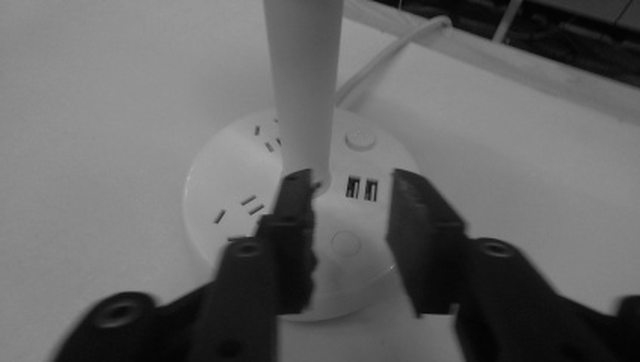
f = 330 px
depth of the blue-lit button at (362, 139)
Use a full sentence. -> The blue-lit button at (362, 139) appears at a camera distance of 173 millimetres.
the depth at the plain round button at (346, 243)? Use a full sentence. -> The camera sees the plain round button at (346, 243) at a depth of 138 millimetres.
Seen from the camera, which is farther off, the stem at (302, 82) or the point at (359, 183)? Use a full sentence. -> Out of the stem at (302, 82) and the point at (359, 183), the one further from the camera is the point at (359, 183).
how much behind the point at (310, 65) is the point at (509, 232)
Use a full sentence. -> The distance from the camera to the point at (509, 232) exceeds that to the point at (310, 65) by 81 millimetres.
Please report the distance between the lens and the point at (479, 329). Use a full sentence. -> The point at (479, 329) is at a depth of 57 millimetres.
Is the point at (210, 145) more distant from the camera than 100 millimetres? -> yes
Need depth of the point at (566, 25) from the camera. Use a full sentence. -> In camera coordinates, the point at (566, 25) has a depth of 1755 millimetres.
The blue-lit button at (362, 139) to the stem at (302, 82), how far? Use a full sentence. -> As the crow flies, the blue-lit button at (362, 139) to the stem at (302, 82) is 75 millimetres.
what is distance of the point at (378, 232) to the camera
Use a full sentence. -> In this image, the depth of the point at (378, 232) is roughly 141 millimetres.
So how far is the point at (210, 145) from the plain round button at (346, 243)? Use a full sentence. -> The point at (210, 145) and the plain round button at (346, 243) are 87 millimetres apart.
